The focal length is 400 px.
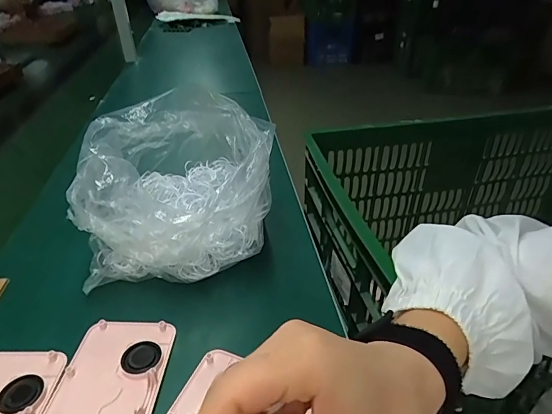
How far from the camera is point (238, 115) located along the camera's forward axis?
0.54 m

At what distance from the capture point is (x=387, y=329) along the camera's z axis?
0.825 ft

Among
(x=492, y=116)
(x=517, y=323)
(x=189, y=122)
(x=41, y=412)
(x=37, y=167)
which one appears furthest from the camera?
(x=492, y=116)

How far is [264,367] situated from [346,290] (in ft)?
1.45

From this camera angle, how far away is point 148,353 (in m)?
0.41

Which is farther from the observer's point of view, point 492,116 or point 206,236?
point 492,116

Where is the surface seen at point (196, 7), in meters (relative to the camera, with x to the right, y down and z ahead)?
(-0.490, -1.220, 2.426)

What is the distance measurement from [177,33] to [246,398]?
2.09 meters

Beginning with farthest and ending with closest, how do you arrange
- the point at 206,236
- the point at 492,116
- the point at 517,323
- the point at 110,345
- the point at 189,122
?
1. the point at 492,116
2. the point at 189,122
3. the point at 206,236
4. the point at 110,345
5. the point at 517,323

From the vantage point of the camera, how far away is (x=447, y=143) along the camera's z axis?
2.588ft

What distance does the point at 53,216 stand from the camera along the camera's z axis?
543mm

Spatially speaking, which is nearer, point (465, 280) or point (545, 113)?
point (465, 280)

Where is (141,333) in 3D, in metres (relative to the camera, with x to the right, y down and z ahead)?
(-0.146, 0.137, 0.430)

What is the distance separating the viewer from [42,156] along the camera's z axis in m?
0.70

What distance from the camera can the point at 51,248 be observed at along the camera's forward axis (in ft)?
1.74

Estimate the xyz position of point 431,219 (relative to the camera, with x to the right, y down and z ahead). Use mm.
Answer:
(348, 27, 883)

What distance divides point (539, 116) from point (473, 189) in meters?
0.19

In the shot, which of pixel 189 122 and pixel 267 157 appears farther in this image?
pixel 189 122

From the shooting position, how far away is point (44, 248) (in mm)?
531

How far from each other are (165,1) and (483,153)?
231.8 cm

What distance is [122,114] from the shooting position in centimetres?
55.3

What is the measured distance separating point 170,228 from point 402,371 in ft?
0.95

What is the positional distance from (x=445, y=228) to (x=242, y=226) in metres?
0.25
